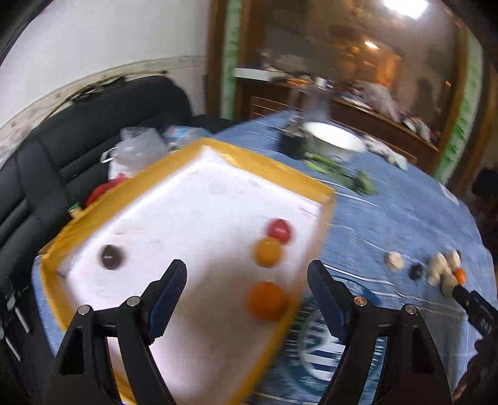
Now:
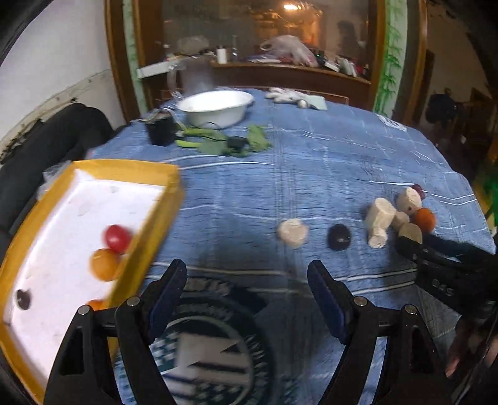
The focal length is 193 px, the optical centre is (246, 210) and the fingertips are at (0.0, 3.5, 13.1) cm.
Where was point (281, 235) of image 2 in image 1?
[389, 260]
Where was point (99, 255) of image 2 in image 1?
[270, 242]
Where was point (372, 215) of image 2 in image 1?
[432, 263]
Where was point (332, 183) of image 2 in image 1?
[415, 235]
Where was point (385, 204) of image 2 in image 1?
[443, 258]
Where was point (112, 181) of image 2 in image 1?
[250, 174]
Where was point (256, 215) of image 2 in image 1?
[372, 243]
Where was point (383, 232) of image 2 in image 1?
[438, 276]
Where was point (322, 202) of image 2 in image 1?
[409, 247]
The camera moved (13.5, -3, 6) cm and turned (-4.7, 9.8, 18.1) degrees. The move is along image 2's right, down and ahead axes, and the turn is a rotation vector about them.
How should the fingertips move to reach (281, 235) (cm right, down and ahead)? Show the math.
In image 1: (389, 260)
Lens distortion: too large to triangulate
Estimated depth: about 17.4 cm
Right of the camera = (x - centre x) * depth / focal length = (281 - 246) * 17.4 / 193 = 3.2 cm
Down from the camera = (y - centre y) * depth / focal length = (235 - 210) * 17.4 / 193 = 2.3 cm
Offset = (right, down, depth) - fingertips = (3.2, 2.3, 17.4) - (0.0, 3.5, 13.1) = (3.2, -1.2, 4.3) cm
Between the fingers? no
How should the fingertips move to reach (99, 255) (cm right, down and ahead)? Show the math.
In image 1: (270, 242)
Lens distortion: too large to triangulate
Estimated depth: about 13.5 cm
Right of the camera: about -13.6 cm
Down from the camera: about 4.1 cm
Offset = (right, down, depth) - fingertips = (-13.6, 4.1, 13.5) - (0.0, 3.5, 13.1) = (-13.6, 0.6, 0.4) cm
Between the fingers? no
